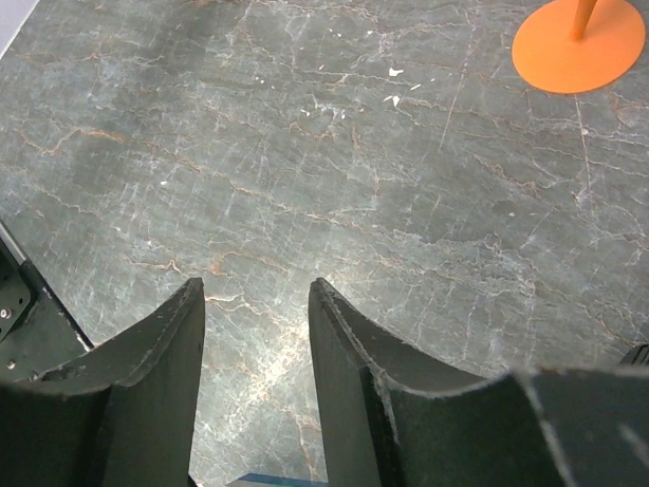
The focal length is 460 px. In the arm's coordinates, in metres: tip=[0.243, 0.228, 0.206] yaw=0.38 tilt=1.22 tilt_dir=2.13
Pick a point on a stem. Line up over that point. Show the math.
Stem: at (585, 0)
Spot straight below the gripper: (377, 331)
Gap right in the picture ≈ 0.147 m
Gap up in the picture ≈ 0.185 m
Picture right, in the arm's axes = (cos(yaw), sin(yaw)) = (cos(0.38), sin(0.38)) = (0.929, 0.371)
Picture up, in the arm's axes = (-sin(yaw), cos(yaw)) = (-0.371, 0.929)
Move = gap right × picture right + gap up × picture up = 0.147 × (0.929, 0.371) + 0.185 × (-0.371, 0.929) = (0.068, 0.226) m
Target = tip + move = (0.243, 0.228) + (0.068, 0.226) = (0.311, 0.454) m
Distance to move = √(0.068² + 0.226²) = 0.236 m
Lined up already (within 0.02 m)? 0.236 ≥ 0.02, so no
